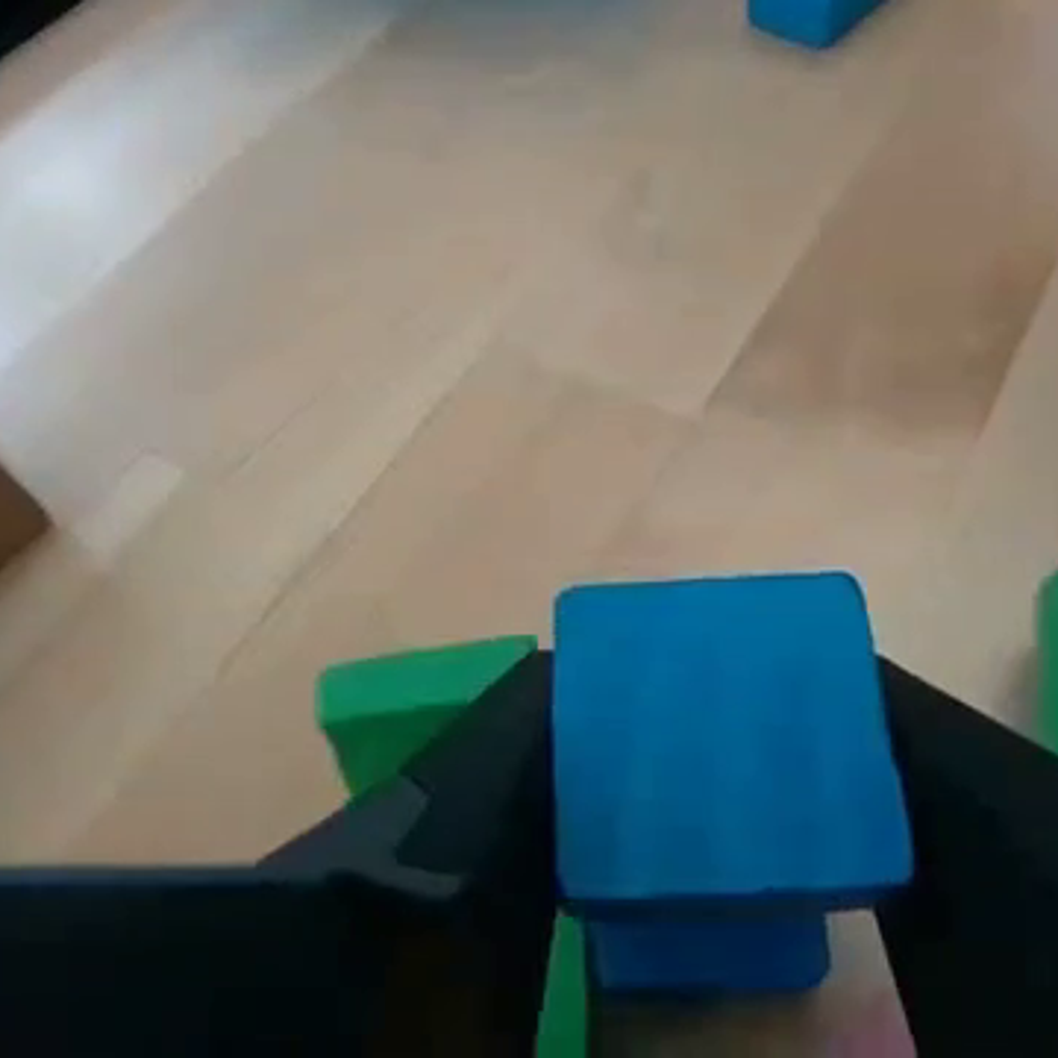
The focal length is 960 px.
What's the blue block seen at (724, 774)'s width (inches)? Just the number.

1.2

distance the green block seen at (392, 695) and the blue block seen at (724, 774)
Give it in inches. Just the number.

2.1

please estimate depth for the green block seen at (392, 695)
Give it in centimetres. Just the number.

12.2

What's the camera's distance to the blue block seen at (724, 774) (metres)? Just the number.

0.082

